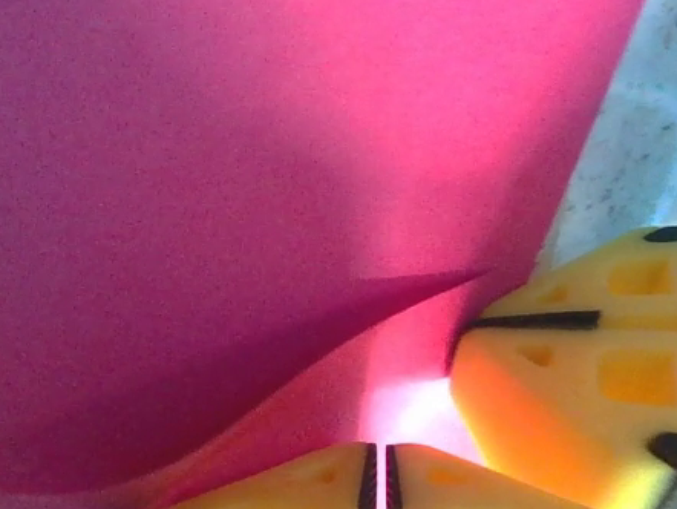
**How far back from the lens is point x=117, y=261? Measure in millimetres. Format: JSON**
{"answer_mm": 57}

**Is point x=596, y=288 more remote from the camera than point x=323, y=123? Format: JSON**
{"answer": true}

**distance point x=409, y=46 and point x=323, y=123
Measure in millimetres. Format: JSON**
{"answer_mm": 13}

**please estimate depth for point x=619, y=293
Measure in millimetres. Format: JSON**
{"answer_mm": 99}

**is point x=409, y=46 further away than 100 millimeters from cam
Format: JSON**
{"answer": false}

